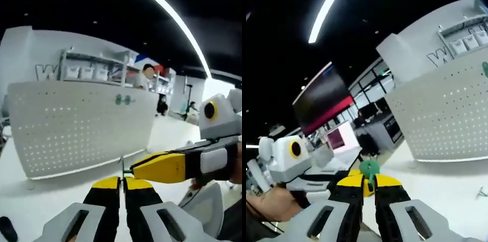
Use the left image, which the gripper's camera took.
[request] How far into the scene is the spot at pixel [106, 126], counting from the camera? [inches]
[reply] 18.3
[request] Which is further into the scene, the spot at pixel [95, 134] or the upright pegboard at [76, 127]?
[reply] spot at pixel [95, 134]
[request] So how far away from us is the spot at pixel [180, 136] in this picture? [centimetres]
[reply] 105.5
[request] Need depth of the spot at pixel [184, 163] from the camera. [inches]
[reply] 3.2
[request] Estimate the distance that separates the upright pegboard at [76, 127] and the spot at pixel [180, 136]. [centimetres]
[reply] 105.0
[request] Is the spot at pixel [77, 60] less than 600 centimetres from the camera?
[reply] Yes
